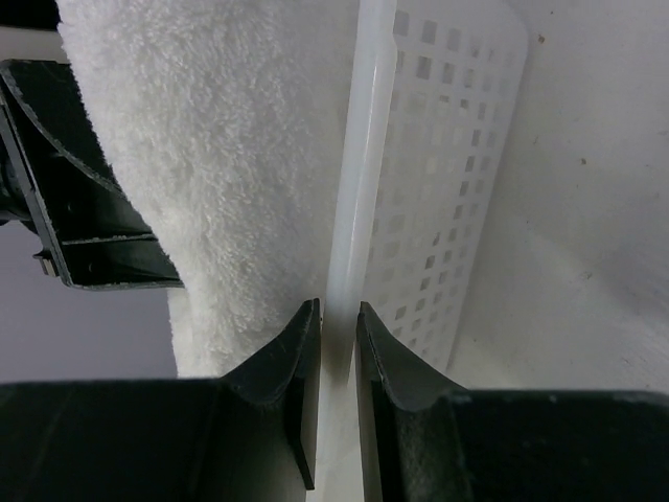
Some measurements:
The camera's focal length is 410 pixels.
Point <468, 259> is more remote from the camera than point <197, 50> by 10.0 centimeters.
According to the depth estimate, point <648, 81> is 13.7 centimeters from the camera.
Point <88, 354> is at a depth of 66.6 centimeters.
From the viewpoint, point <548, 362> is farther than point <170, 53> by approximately 7.6 centimeters.
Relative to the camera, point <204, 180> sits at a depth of 11.5 centimeters.
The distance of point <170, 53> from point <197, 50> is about 0.6 centimeters.
